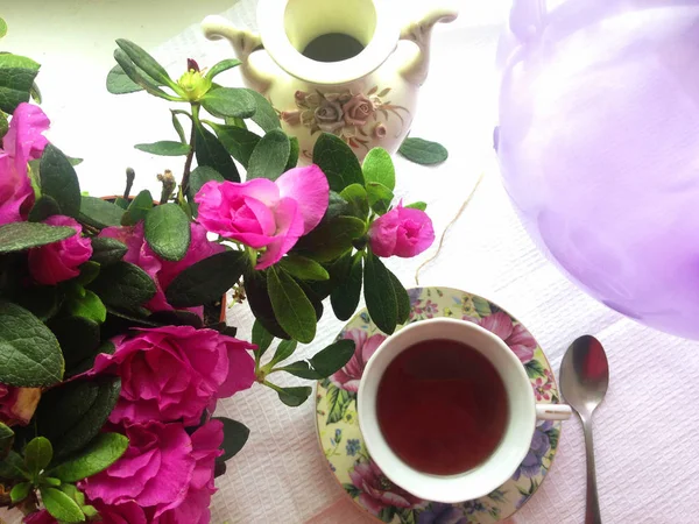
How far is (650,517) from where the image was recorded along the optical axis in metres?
0.59

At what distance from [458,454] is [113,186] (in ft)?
1.36

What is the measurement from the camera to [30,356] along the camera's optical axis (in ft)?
0.94

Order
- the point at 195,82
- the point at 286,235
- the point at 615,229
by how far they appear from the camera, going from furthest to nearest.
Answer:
the point at 615,229
the point at 195,82
the point at 286,235

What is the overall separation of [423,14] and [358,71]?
0.07 metres

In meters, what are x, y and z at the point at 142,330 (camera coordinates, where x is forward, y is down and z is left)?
(0.32, 0.03, 0.10)

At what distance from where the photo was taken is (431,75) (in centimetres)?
70

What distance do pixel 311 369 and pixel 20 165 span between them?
0.82 ft

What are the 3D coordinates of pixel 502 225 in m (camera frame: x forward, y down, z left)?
(0.66, -0.04, -0.15)

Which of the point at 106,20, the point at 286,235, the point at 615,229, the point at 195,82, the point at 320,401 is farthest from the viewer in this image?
the point at 106,20

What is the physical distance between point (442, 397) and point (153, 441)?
0.36 metres

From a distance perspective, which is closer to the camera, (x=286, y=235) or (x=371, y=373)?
(x=286, y=235)

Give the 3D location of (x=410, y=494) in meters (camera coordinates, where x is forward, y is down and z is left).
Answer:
(0.57, 0.20, -0.05)

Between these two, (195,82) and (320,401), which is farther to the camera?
(320,401)

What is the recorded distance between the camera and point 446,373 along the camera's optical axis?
61cm

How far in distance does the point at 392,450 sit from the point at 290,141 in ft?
1.03

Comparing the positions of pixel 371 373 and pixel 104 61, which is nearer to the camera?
pixel 371 373

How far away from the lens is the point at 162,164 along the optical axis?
0.66 m

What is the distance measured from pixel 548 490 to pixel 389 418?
155 mm

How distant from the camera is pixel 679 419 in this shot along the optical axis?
613 mm

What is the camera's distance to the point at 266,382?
455mm

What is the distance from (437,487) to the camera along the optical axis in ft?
1.77

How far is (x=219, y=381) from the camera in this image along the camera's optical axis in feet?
1.05
